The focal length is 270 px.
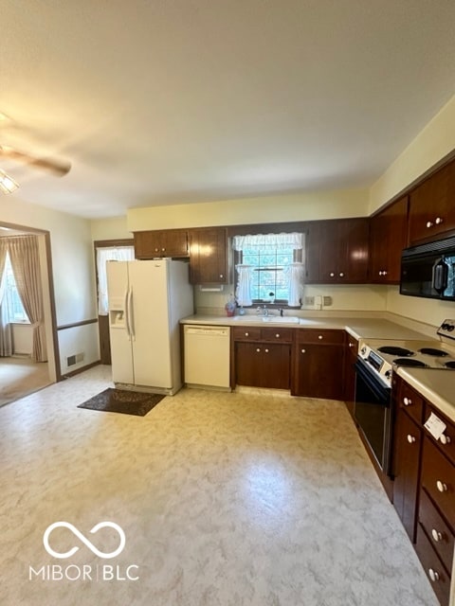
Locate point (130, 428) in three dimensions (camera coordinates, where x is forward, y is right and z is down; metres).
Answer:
(2.71, -0.97, 1.25)

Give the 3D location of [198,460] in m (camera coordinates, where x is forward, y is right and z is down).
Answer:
(2.24, -0.24, 1.30)

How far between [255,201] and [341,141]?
1559 millimetres

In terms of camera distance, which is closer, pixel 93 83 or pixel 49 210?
pixel 93 83

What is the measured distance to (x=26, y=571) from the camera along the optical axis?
1.41m

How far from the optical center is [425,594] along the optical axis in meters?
1.28

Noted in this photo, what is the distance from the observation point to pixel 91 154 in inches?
88.5

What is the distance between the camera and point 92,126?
1.84 m

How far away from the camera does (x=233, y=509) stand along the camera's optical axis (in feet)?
5.79

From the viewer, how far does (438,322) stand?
2.27m

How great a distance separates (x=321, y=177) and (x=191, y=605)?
3384mm

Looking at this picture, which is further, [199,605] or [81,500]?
[81,500]

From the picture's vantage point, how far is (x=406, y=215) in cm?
236

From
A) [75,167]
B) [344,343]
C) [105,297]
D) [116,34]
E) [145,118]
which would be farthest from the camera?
[105,297]

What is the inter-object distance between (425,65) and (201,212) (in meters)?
2.76

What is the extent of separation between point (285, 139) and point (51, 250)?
3486 mm

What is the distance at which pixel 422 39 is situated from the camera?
47.4 inches

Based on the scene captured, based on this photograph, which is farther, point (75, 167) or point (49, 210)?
point (49, 210)

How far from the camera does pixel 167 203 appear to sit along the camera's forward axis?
376 cm

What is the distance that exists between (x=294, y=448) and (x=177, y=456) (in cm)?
101

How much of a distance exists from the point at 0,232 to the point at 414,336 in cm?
629

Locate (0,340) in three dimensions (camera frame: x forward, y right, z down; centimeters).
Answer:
(527, -438, 72)

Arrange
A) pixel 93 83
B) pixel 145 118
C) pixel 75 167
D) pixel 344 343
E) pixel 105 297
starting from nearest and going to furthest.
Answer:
pixel 93 83, pixel 145 118, pixel 75 167, pixel 344 343, pixel 105 297
